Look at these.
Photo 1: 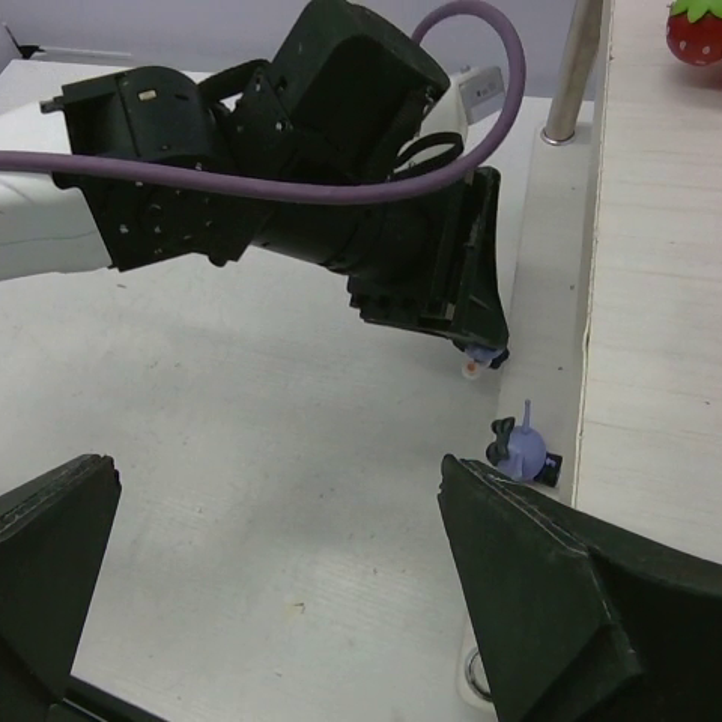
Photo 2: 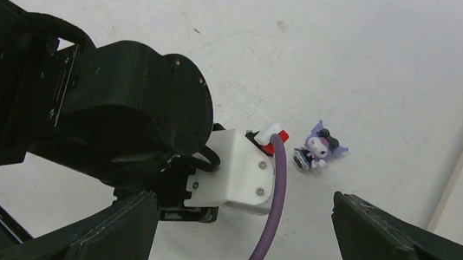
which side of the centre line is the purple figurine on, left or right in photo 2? Right
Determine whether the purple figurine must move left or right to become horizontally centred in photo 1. Left
